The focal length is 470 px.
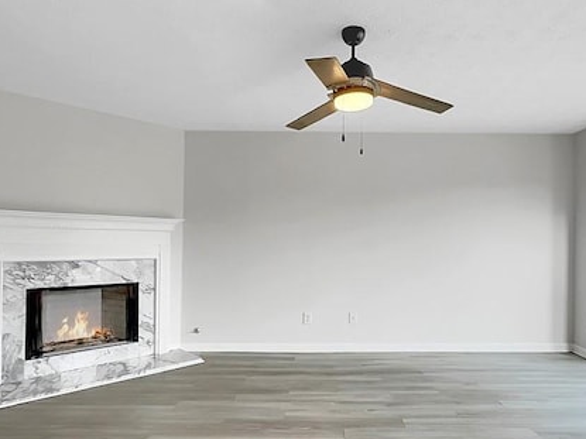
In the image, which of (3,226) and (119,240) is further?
(119,240)

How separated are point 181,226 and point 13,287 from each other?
5.98 ft

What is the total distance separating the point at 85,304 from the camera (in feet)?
15.7

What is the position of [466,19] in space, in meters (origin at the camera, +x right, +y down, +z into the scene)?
(1.00, -1.14, 2.72)

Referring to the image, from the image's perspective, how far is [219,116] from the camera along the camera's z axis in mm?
4935

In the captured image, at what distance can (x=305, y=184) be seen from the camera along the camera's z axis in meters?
5.51

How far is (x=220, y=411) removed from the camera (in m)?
3.43

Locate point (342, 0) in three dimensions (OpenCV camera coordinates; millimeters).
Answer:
(267, -1141, 2543)

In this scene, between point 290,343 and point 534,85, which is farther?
point 290,343

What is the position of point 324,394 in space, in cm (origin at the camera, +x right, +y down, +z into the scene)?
(26, 147, 379)

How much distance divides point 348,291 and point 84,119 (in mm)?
3289

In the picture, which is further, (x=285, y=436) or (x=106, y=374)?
(x=106, y=374)

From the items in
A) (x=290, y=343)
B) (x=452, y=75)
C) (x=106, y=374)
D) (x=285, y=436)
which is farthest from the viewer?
(x=290, y=343)

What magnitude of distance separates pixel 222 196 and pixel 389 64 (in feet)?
9.09

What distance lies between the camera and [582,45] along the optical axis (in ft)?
9.89

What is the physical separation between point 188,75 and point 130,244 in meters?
2.02

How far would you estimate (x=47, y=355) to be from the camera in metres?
4.37

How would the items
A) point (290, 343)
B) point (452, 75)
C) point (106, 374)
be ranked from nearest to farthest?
point (452, 75) → point (106, 374) → point (290, 343)

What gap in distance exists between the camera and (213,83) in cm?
396

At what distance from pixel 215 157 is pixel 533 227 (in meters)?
3.80

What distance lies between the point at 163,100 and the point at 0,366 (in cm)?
270

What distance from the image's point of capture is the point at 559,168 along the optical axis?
17.5ft

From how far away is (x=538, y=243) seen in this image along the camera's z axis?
17.4 ft
